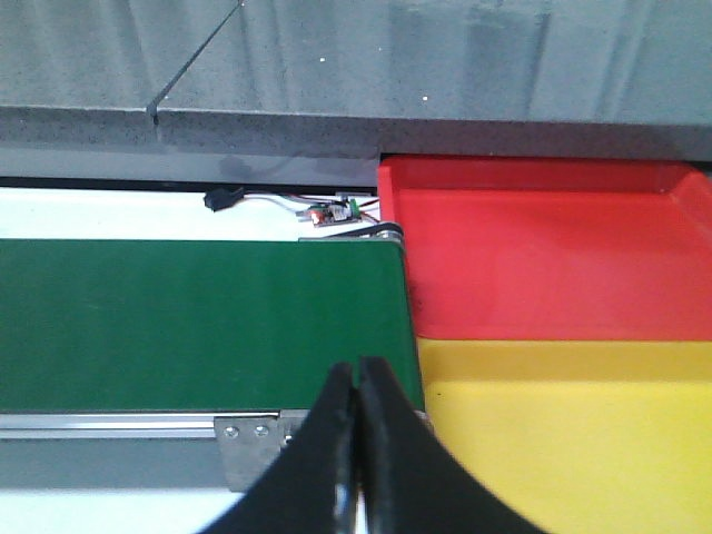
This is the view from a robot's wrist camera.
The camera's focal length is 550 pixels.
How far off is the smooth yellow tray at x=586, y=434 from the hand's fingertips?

I estimate 29.5 centimeters.

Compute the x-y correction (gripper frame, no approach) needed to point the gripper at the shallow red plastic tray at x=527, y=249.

Go 15.6 centimeters to the right and 10.3 centimeters down.

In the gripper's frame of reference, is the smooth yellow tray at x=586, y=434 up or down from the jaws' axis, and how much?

The up/down offset of the smooth yellow tray at x=586, y=434 from the tool axis, in the tool frame, is 16.3 centimeters down.

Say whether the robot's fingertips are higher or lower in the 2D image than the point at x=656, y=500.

The robot's fingertips are higher in the 2D image.

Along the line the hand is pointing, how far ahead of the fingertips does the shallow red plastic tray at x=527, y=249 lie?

I'd say 37.9 centimeters.

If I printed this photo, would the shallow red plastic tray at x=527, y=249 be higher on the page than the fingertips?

Yes.

